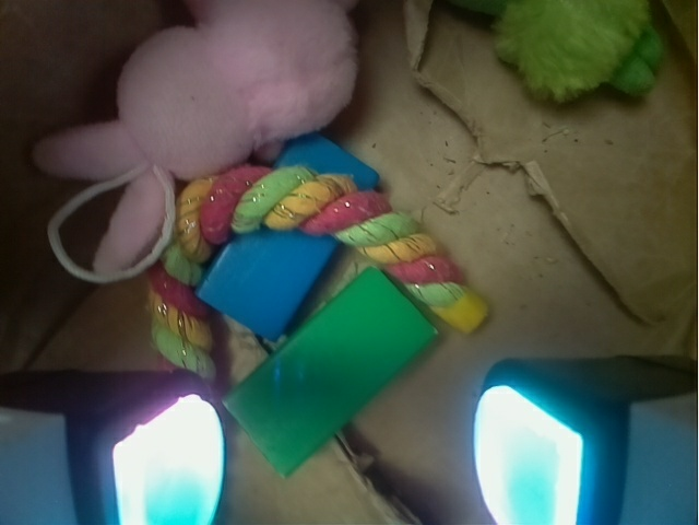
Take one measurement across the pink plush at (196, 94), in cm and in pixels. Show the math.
Actual span ≈ 3.9 cm
Edge pixels: (155, 36), (243, 160)
Apparent span = √((243 − 155)² + (160 − 36)²) = 152 px
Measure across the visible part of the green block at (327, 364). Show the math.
Actual span ≈ 3.2 cm
Edge pixels: (296, 331), (365, 405)
Apparent span = √((365 − 296)² + (405 − 331)²) = 101 px
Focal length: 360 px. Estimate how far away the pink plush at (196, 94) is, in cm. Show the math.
Distance = focal length × actual span ÷ apparent span = 360 × 3.9 ÷ 152 = 9.2 cm
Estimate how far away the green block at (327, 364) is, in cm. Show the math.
Distance = focal length × actual span ÷ apparent span = 360 × 3.2 ÷ 101 = 11.4 cm
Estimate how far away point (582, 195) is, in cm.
12.6
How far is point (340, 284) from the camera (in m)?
0.14
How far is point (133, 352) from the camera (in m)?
0.14
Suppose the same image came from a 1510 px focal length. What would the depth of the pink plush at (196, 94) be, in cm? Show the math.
Distance = focal length × actual span ÷ apparent span = 1510 × 3.9 ÷ 152 = 38.7 cm
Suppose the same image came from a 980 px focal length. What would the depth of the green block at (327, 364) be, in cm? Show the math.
Distance = focal length × actual span ÷ apparent span = 980 × 3.2 ÷ 101 = 31.0 cm
